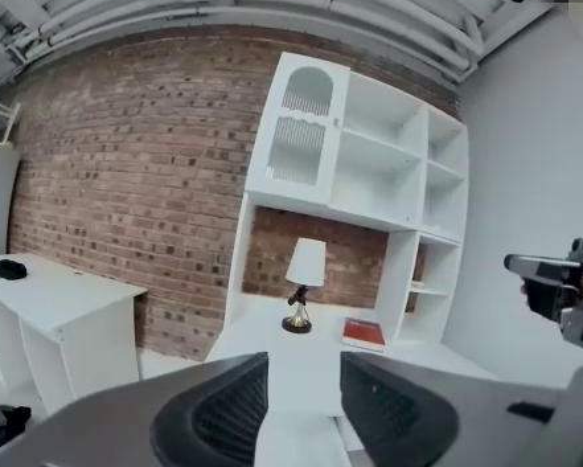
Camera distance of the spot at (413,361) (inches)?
22.7
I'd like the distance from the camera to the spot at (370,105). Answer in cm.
93.2
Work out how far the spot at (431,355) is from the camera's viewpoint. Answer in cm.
62.7
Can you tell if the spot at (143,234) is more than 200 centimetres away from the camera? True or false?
False
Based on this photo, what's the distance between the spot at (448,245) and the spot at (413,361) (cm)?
61.1
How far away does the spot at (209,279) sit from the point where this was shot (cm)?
99.4
